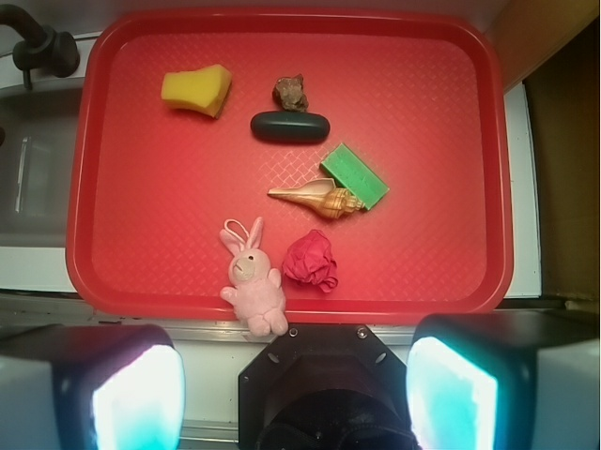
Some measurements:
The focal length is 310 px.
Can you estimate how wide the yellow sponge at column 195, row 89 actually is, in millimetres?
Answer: 39 millimetres
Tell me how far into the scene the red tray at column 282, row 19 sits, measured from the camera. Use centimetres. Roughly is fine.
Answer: 30 centimetres
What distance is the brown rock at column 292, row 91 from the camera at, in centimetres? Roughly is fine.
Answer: 28 centimetres
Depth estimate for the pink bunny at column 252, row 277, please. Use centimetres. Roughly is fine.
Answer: 26 centimetres
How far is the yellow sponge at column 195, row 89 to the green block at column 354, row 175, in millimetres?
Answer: 164 millimetres
